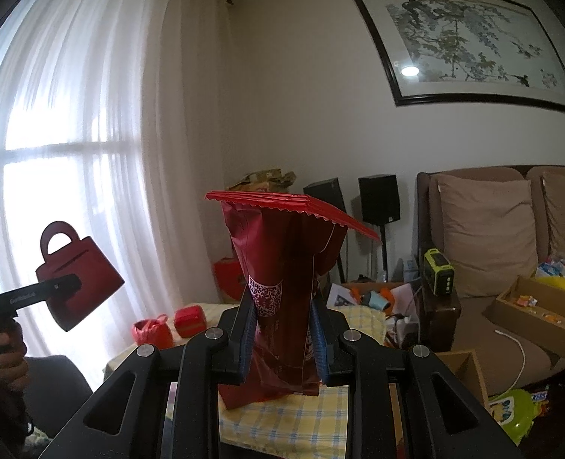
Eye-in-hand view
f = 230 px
Report the depth value at the spot at pixel (137, 109).
[A] 964 millimetres
[B] 642 millimetres
[C] 427 millimetres
[D] 284 millimetres
Answer: [B]
How far off is the spot at pixel (401, 338) from whoever took this picture?
[A] 595 millimetres
[B] 397 millimetres
Answer: [A]
Who is nearer to the camera, the spot at pixel (330, 393) or the spot at pixel (424, 288)?
[A] the spot at pixel (330, 393)
[B] the spot at pixel (424, 288)
Answer: [A]
Could you estimate how far the spot at pixel (331, 158) is from the camera?
[A] 695 millimetres
[B] 1191 millimetres
[C] 406 millimetres
[D] 2040 millimetres
Answer: [B]
Please verify whether the lens is less than 2000 millimetres from the spot at pixel (395, 226).
[A] No
[B] Yes
Answer: [B]
